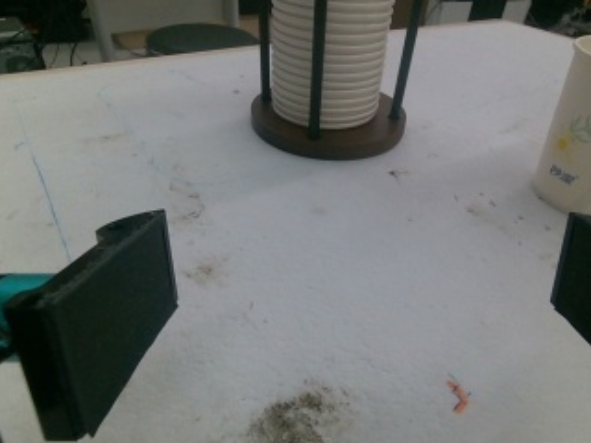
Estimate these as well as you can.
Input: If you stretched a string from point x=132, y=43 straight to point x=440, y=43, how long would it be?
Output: around 61.1 inches
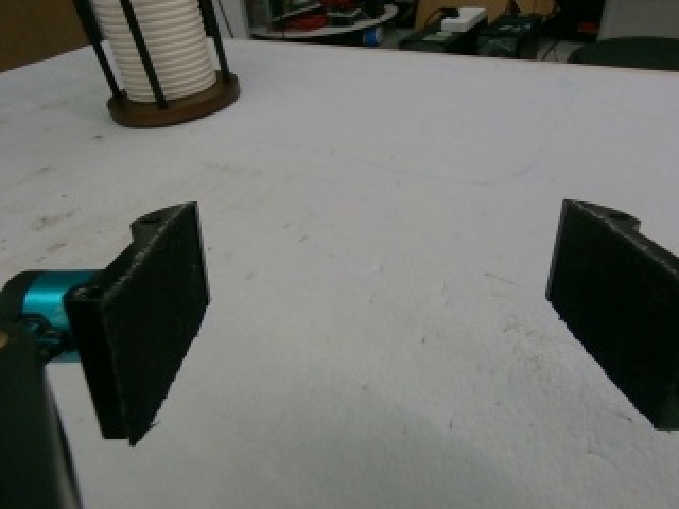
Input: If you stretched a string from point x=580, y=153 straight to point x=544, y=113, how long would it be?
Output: around 2.2 inches
